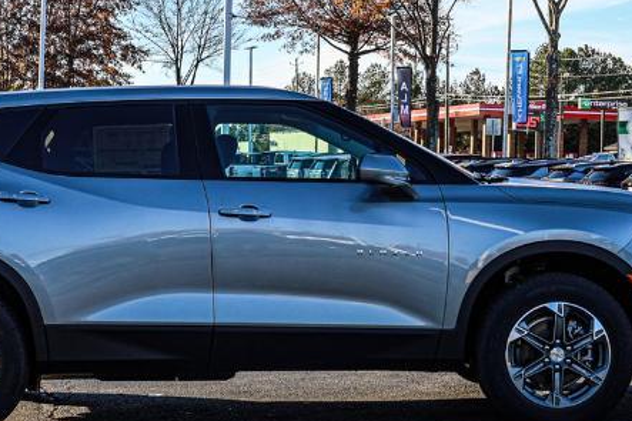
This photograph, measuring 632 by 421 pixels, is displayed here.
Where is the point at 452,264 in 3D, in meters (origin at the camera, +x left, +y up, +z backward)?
(-0.68, -0.27, -6.66)

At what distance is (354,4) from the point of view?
4728 cm

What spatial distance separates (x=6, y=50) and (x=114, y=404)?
5860 cm

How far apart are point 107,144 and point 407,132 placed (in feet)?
180

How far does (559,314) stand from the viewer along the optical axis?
676cm

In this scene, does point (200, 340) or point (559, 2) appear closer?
point (200, 340)

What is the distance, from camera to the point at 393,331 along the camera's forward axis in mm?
6588

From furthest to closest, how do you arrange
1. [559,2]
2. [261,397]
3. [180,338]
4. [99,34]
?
[99,34], [559,2], [261,397], [180,338]

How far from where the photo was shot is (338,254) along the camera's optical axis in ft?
21.5

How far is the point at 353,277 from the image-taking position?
21.6 feet

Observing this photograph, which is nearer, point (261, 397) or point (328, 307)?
point (328, 307)

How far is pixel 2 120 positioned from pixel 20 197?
1.55 feet

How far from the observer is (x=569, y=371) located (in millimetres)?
6802

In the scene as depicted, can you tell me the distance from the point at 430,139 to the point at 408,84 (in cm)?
218

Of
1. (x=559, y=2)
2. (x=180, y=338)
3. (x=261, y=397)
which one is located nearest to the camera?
(x=180, y=338)

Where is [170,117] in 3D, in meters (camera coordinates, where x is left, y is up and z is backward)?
(0.74, 0.47, -6.74)

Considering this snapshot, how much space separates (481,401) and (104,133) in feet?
9.06

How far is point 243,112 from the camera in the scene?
267 inches

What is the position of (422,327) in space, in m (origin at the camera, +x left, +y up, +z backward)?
(-0.53, -0.58, -6.62)

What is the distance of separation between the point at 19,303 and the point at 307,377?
2.53 m

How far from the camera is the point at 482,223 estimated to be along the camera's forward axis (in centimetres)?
671

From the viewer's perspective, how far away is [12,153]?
261 inches

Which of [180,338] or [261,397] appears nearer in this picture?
[180,338]
